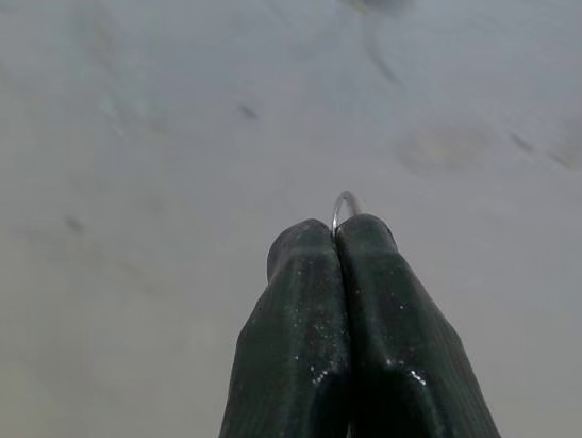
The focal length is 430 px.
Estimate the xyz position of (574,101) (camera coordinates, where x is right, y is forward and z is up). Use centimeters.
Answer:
(21.7, 32.4, 9.0)

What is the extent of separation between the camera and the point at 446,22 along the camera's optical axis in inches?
13.18

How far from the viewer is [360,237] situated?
0.083 meters

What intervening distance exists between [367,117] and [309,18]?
3.83 inches

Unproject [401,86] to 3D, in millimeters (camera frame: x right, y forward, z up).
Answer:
(93, 360, 111)

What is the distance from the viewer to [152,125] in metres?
0.440

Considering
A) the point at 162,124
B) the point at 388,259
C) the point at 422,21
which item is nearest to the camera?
the point at 388,259

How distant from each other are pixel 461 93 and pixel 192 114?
0.815ft

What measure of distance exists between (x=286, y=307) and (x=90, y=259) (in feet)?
1.737

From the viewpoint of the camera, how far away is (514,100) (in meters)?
0.337

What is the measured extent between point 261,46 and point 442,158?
18.7 centimetres

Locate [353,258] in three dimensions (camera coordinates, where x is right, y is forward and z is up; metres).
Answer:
(0.011, 0.075, -0.007)

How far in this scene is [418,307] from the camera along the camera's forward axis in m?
0.064

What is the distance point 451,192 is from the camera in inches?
14.72

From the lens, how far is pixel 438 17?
0.335 metres

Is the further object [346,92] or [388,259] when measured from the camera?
[346,92]

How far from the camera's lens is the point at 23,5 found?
0.435 metres

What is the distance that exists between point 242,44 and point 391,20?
0.433 ft

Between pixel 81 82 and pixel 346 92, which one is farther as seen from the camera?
pixel 81 82

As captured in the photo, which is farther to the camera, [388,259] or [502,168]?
[502,168]

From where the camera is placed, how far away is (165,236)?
48.5 cm

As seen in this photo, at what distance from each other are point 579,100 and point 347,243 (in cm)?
33.4

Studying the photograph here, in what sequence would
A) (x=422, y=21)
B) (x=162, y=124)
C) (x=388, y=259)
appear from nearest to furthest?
(x=388, y=259)
(x=422, y=21)
(x=162, y=124)
